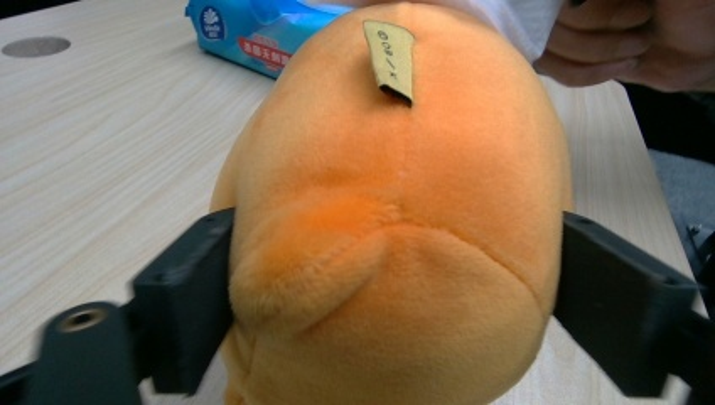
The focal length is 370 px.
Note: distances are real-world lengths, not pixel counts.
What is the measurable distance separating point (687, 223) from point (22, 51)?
171.2 centimetres

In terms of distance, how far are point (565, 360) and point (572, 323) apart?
0.306 feet

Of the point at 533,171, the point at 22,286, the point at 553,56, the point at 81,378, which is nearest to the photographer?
the point at 81,378

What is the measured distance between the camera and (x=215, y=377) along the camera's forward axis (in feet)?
0.444

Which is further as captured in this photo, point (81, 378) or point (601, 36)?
point (601, 36)

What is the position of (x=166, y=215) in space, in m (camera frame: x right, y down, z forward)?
(-0.102, 0.007, 0.194)

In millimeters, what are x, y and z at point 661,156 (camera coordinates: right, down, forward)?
(1283, -197, 1530)

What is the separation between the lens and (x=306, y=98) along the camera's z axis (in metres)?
0.074

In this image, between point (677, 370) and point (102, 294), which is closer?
point (677, 370)

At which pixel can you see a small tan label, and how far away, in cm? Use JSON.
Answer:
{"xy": [390, 59], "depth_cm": 7.1}

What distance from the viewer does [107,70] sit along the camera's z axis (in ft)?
1.004

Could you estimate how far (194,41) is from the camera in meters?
0.363

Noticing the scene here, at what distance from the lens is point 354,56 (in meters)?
0.075

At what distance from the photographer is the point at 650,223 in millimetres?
224

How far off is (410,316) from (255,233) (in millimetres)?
33

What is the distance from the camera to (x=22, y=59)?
30.7 centimetres

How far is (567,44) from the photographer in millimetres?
181

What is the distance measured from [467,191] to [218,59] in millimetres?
336
